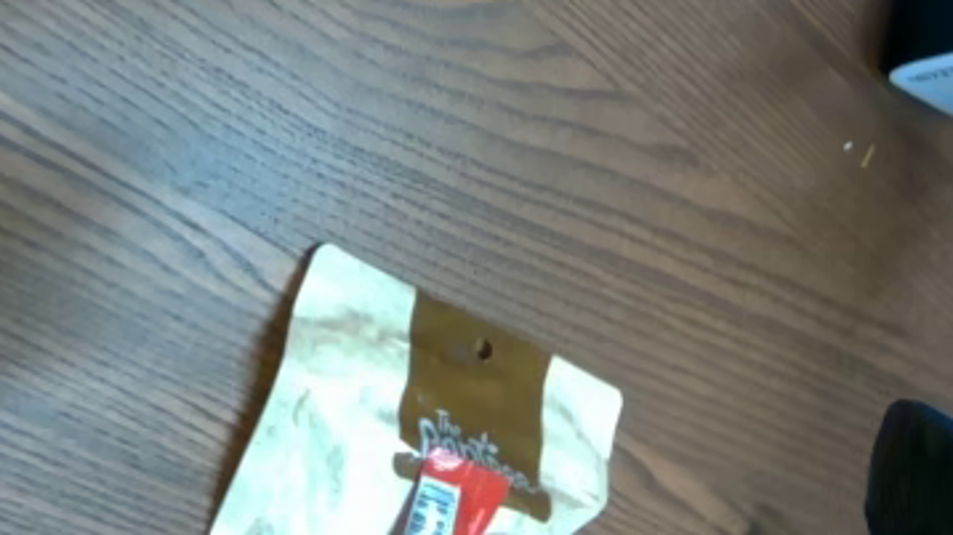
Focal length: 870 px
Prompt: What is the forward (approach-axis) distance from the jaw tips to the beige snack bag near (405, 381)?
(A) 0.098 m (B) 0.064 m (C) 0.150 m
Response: (C)

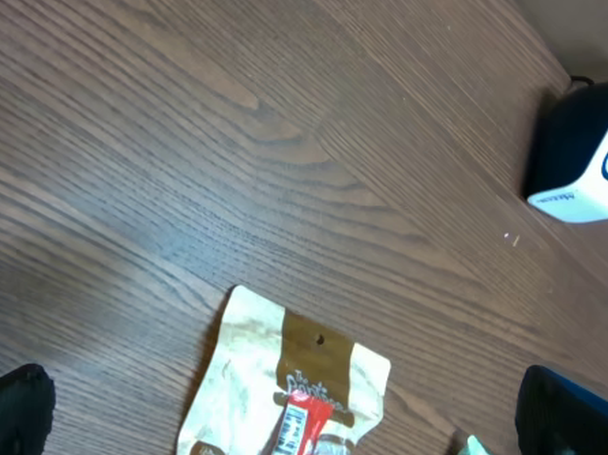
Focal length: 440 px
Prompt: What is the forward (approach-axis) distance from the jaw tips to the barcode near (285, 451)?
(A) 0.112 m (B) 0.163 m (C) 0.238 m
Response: (A)

